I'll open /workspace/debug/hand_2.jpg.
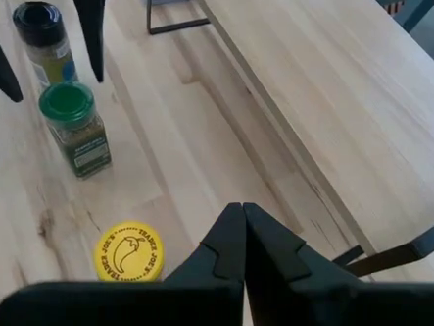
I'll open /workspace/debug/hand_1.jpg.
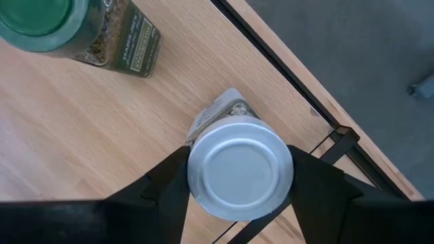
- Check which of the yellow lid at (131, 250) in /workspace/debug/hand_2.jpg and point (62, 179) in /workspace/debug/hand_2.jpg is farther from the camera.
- Point (62, 179) in /workspace/debug/hand_2.jpg
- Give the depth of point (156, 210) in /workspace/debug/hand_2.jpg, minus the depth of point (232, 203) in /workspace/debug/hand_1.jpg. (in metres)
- 0.262 m
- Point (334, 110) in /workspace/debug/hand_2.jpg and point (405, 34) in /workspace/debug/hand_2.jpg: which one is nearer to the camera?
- Point (334, 110) in /workspace/debug/hand_2.jpg
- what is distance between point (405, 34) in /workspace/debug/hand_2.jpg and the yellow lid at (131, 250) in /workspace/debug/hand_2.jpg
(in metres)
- Around 0.346 m
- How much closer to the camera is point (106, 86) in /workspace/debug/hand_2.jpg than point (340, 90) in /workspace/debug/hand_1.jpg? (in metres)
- 0.643 m
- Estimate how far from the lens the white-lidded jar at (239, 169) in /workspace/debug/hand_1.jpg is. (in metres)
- Around 0.088 m
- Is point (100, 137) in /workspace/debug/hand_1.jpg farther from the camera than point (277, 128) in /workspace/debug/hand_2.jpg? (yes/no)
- No
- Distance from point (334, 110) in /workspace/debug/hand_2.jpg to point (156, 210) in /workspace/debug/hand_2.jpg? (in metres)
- Around 0.210 m
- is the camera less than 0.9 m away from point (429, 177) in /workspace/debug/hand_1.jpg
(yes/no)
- No
